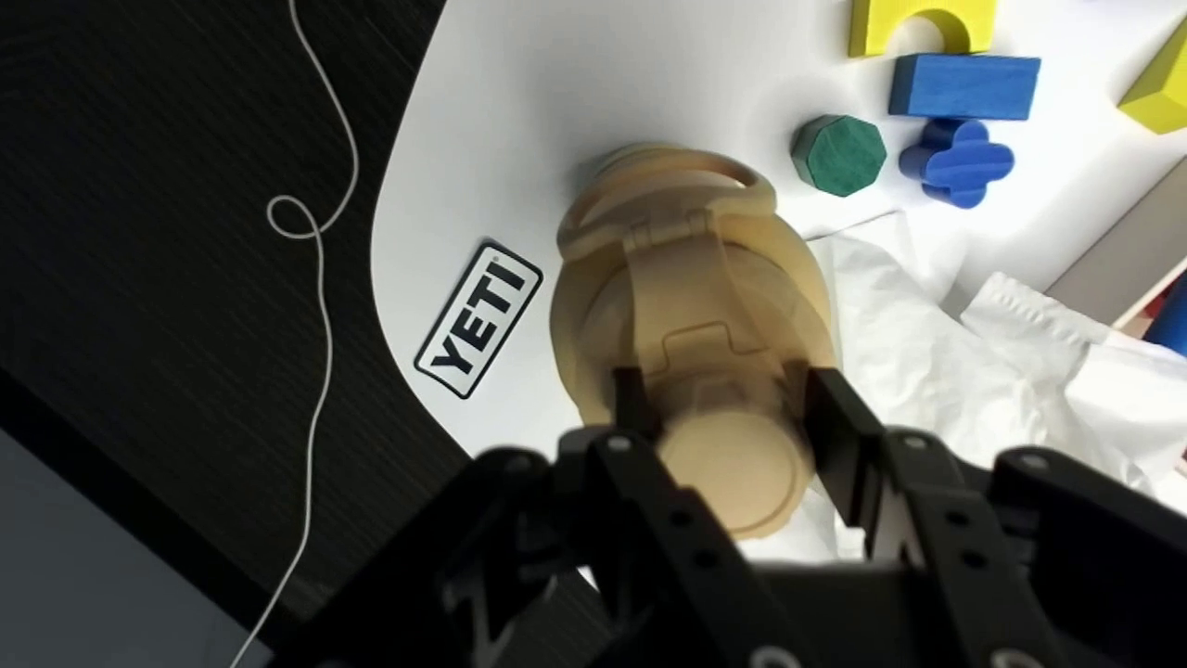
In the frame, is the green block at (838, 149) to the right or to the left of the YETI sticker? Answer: right
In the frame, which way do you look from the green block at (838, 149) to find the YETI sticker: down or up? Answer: down
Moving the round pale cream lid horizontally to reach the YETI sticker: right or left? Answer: left
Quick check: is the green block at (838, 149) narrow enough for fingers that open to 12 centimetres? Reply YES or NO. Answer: YES
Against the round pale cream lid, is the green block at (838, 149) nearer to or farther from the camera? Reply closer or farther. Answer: farther
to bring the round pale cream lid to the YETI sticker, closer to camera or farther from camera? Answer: farther
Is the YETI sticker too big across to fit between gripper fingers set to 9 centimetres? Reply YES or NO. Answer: NO
